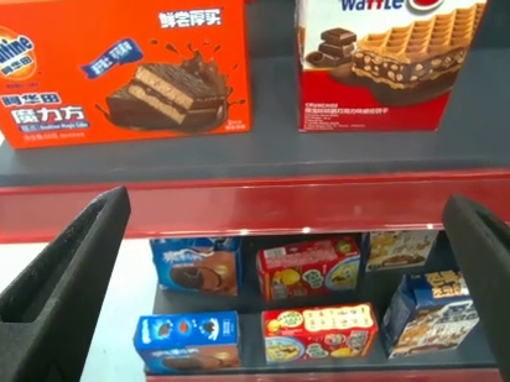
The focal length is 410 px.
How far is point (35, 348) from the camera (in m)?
0.074
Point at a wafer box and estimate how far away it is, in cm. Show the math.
Position in the image: (381, 47)
Edge pixels: (298, 65), (462, 65)
Apparent size = 462 − 298 = 164 px
Physical size ≈ 9.4 cm
Distance = focal length × physical size / apparent size = 410 × 9.4 / 164 = 23.5 cm
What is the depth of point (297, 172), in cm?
25.6
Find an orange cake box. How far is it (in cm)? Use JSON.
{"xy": [98, 69], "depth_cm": 23.2}
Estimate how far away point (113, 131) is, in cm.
26.5
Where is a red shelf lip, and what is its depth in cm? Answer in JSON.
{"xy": [474, 381], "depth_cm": 53.1}
